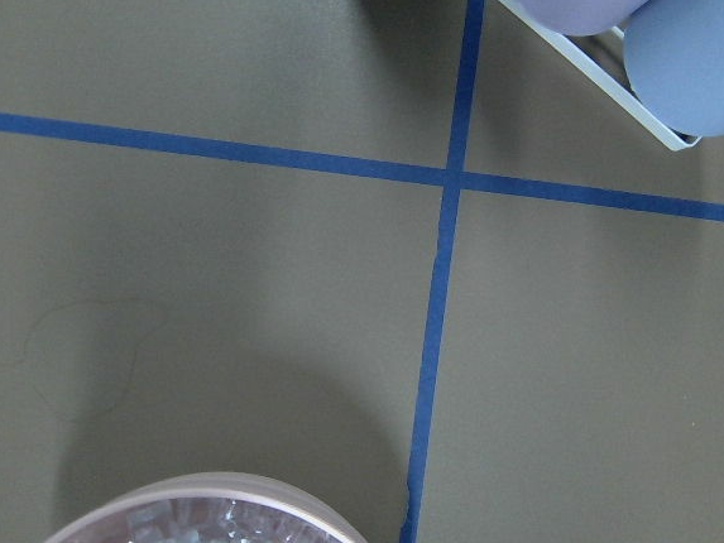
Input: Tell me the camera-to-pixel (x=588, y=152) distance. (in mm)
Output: 342 mm.
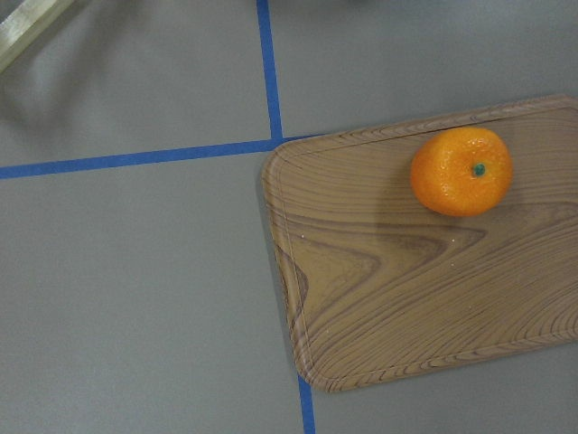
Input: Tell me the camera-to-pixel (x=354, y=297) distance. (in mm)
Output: 359 mm.
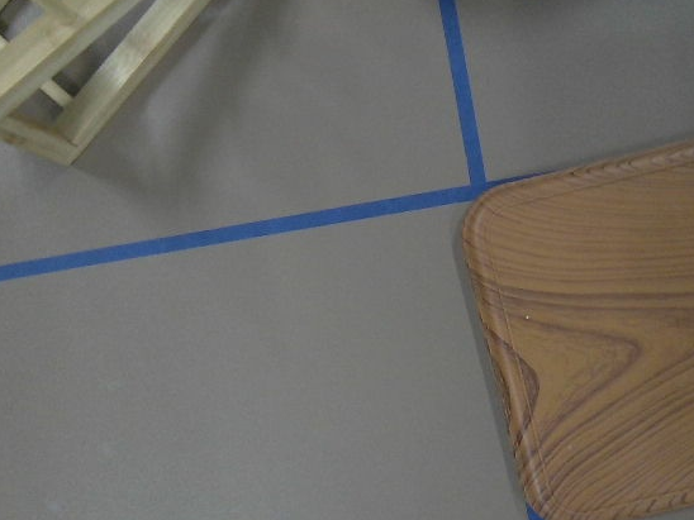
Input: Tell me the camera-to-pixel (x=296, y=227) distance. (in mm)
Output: 377 mm.
